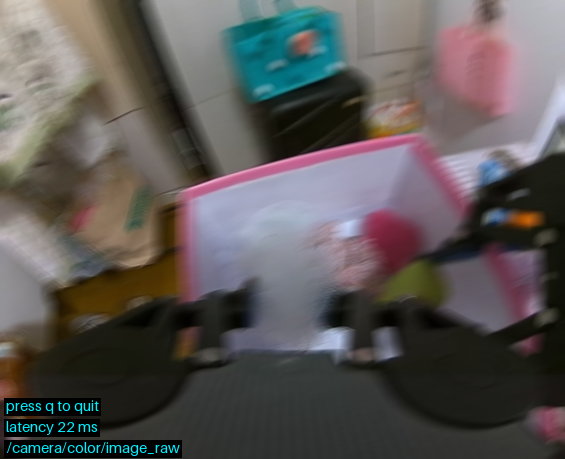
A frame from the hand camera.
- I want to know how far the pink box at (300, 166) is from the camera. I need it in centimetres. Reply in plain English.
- The camera sees the pink box at (300, 166) at a depth of 20.0 cm.
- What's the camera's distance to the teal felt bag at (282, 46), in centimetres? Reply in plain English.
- Along the camera's viewing axis, the teal felt bag at (282, 46) is 55.8 cm out.
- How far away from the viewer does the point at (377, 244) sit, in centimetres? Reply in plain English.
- In this image, the depth of the point at (377, 244) is roughly 23.0 cm.
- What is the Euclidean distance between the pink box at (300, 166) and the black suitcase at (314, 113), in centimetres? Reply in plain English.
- Measured point to point, the pink box at (300, 166) and the black suitcase at (314, 113) are 56.5 cm apart.
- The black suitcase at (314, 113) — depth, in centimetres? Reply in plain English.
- The distance between the lens and the black suitcase at (314, 113) is 69.8 cm.
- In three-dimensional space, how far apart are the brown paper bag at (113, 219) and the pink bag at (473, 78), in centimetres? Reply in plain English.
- The estimated distance from the pink bag at (473, 78) to the brown paper bag at (113, 219) is 128.4 cm.
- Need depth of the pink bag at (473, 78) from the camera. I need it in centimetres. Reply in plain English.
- In this image, the depth of the pink bag at (473, 78) is roughly 64.2 cm.
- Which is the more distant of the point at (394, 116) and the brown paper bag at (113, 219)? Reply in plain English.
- For the point at (394, 116) versus the brown paper bag at (113, 219), the deeper object is the point at (394, 116).
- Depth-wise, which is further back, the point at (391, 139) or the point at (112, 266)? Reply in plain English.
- For the point at (391, 139) versus the point at (112, 266), the deeper object is the point at (112, 266).
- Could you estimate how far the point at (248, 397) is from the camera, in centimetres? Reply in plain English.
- Along the camera's viewing axis, the point at (248, 397) is 4.3 cm out.
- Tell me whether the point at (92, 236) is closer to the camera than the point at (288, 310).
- no
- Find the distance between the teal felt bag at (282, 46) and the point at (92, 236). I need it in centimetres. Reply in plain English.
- Measured point to point, the teal felt bag at (282, 46) and the point at (92, 236) are 75.7 cm apart.
